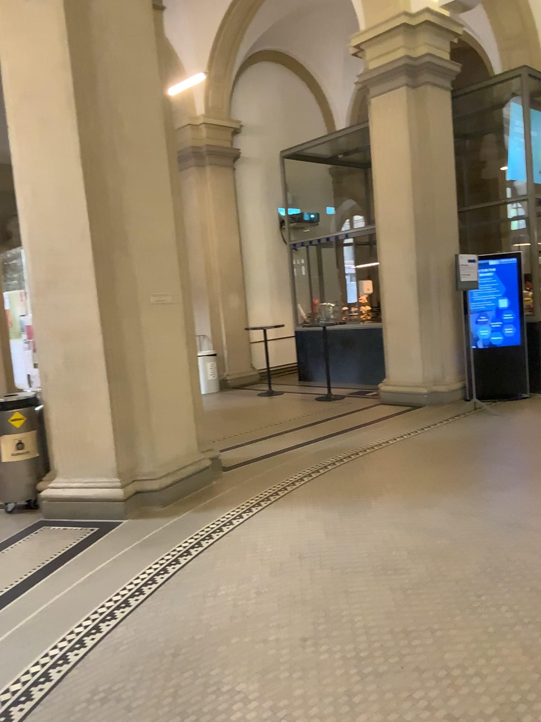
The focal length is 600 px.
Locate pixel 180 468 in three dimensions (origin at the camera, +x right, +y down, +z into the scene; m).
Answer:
(-0.75, 0.89, 4.93)

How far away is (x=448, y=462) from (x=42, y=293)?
3.45m

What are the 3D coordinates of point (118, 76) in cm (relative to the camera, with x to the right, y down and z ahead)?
(-114, -210, 447)

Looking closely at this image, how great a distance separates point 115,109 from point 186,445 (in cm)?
265

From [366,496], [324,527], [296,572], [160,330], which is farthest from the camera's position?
[160,330]

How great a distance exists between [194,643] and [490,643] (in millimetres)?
1253

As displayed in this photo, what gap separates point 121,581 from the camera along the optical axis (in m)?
3.31

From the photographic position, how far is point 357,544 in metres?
3.54

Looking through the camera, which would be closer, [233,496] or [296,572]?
[296,572]

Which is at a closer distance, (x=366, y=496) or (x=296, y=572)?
(x=296, y=572)

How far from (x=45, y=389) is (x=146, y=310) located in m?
0.96

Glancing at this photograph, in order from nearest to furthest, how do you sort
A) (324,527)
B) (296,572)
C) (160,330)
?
(296,572), (324,527), (160,330)

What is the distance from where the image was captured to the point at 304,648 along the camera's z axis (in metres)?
2.54

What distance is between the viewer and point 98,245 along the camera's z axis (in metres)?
4.39

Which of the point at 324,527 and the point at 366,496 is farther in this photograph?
the point at 366,496

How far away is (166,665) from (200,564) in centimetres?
95

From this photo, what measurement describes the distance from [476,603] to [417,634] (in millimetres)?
385

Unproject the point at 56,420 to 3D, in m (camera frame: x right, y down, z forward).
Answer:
(-1.63, 0.46, 4.54)

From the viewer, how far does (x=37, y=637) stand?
2.82 m

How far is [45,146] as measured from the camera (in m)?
4.30

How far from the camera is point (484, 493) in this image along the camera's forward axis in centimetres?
420

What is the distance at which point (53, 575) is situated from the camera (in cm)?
347

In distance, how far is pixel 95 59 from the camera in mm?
4352
